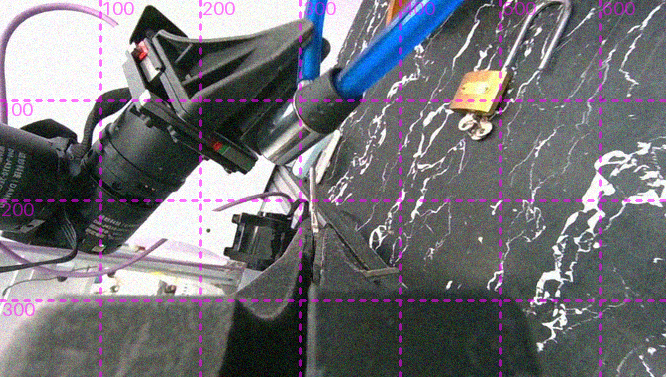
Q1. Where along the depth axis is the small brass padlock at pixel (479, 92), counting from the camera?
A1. 14.8 inches

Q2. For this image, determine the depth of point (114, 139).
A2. 8.5 inches

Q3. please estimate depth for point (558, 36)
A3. 13.0 inches

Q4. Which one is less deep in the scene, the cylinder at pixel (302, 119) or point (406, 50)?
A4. point (406, 50)

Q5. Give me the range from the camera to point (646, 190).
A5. 9.7 inches

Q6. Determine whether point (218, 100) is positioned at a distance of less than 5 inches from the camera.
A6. no

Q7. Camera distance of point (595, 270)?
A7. 10.1 inches

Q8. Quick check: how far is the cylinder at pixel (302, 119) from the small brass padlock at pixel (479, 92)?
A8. 11.3 inches

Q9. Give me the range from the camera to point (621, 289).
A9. 9.5 inches

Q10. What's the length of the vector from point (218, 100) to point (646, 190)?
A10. 11.5 inches

